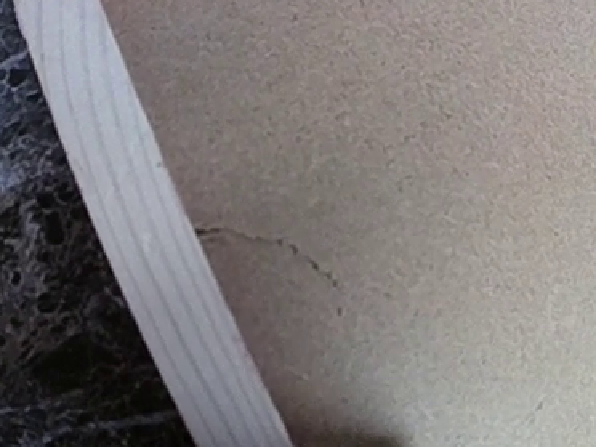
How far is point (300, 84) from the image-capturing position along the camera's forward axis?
101 millimetres

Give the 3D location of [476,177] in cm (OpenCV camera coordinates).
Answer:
(3.7, -0.9, 11.0)

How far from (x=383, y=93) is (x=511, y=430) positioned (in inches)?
2.98

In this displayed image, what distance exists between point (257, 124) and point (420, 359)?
0.178 ft

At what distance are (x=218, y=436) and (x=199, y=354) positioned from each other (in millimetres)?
16

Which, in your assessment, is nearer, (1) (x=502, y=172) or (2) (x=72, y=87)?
(2) (x=72, y=87)

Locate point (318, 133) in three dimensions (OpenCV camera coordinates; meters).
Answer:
(0.004, -0.017, 0.102)

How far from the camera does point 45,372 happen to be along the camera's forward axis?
0.093m

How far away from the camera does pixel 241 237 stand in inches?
3.78

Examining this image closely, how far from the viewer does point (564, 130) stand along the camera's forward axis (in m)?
0.118

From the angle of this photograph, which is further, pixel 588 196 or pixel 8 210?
pixel 588 196

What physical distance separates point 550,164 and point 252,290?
7.2 centimetres

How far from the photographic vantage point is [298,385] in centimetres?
9.7

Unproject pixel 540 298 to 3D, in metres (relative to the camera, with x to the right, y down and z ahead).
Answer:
(0.053, 0.017, 0.111)

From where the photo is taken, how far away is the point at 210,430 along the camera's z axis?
0.092 metres

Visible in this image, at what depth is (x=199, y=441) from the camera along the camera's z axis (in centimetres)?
9.2

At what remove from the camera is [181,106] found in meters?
0.095

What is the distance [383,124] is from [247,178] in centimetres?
2.9

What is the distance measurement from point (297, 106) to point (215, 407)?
0.057 meters

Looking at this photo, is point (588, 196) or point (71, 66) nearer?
point (71, 66)

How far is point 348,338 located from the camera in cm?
10.0
